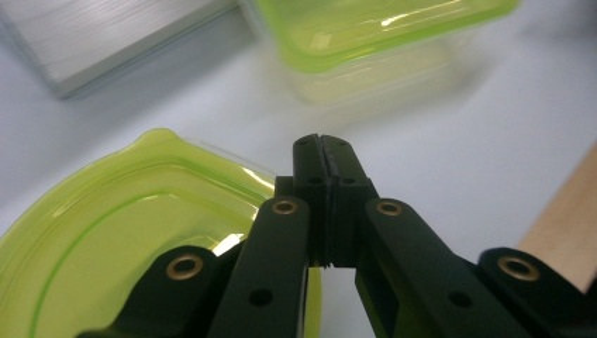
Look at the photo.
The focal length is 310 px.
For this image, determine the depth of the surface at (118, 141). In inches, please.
7.3 inches
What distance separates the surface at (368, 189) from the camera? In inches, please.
3.4 inches
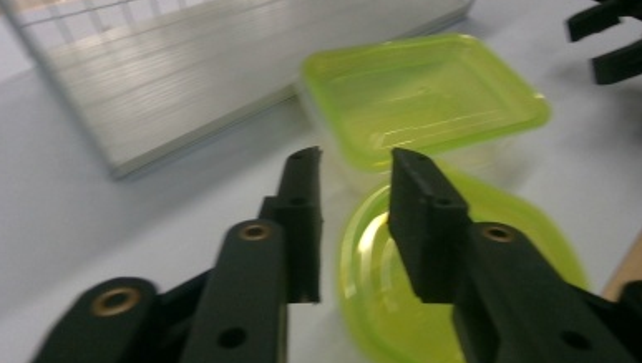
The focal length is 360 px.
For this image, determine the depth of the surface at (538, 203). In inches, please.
9.9 inches
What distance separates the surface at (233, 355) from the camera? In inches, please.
1.9 inches
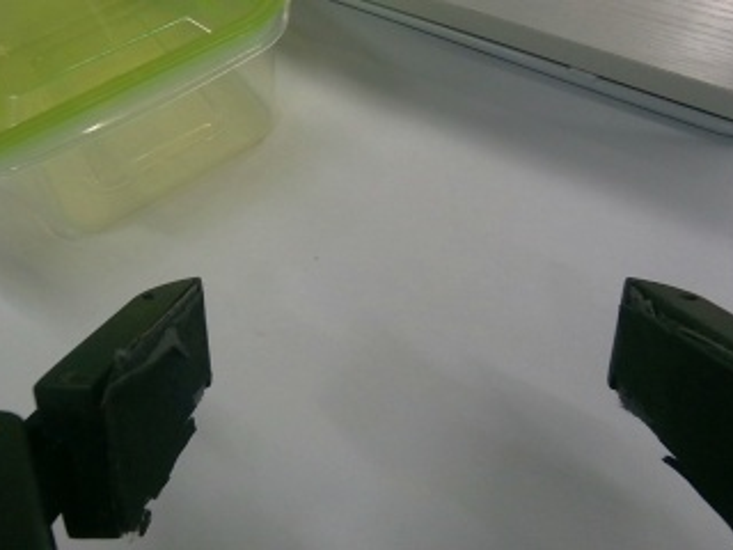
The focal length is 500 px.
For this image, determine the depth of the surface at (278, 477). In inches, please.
4.8 inches
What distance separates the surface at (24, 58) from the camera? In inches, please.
8.5 inches
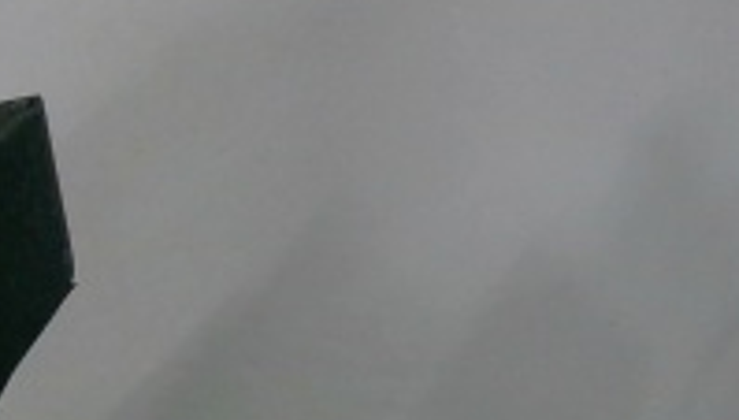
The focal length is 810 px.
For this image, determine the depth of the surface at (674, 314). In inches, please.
4.8 inches
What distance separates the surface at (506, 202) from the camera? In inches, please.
5.2 inches
